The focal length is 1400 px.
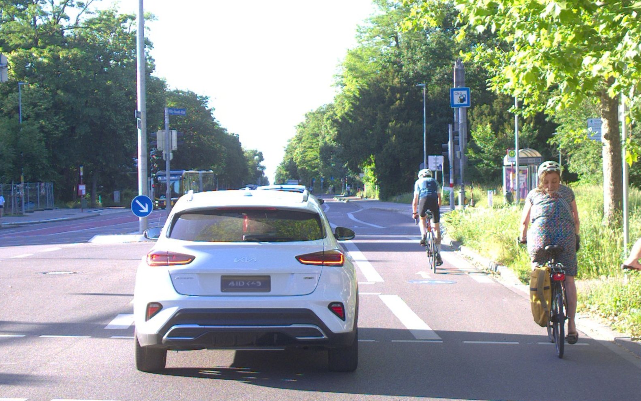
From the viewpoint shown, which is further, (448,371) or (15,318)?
(15,318)

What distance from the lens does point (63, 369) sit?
38.2 ft

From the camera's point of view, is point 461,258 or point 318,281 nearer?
point 318,281

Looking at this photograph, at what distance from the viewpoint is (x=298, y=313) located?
408 inches

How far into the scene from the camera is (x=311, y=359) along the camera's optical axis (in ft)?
35.8

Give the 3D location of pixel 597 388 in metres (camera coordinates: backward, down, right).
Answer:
(-10.89, 1.45, 2.16)

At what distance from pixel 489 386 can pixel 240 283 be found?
2169mm

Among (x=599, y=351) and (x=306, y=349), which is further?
(x=599, y=351)

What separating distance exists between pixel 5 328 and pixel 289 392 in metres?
5.29

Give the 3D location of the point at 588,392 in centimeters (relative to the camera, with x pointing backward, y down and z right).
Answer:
(-1067, 146, 205)

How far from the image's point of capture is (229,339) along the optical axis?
10274mm

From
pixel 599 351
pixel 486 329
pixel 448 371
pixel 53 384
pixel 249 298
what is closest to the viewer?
pixel 249 298

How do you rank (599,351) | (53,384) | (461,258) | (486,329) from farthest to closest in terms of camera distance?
(461,258)
(486,329)
(599,351)
(53,384)

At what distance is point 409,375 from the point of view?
1143 cm

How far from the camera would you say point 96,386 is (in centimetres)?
1074

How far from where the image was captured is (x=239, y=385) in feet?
35.5

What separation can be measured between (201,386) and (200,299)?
2.46 feet

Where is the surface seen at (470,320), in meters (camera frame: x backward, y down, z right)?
(-15.89, 1.35, 1.71)

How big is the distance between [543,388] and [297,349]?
2.02 meters

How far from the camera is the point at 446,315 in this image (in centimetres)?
1637

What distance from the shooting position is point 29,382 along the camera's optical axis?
1102cm

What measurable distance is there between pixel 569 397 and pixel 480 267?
14425 millimetres

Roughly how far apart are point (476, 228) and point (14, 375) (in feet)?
68.0
